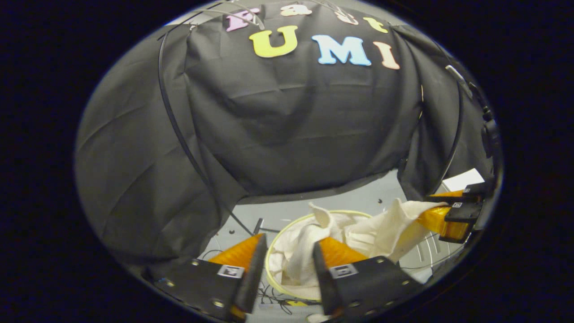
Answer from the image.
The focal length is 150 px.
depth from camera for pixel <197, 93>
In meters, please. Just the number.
0.610
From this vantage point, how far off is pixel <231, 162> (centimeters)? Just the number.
90.2
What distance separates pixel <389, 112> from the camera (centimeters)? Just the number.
60.7
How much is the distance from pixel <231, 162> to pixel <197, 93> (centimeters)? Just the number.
55.0
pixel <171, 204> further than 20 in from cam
yep
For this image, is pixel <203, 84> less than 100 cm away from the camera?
yep
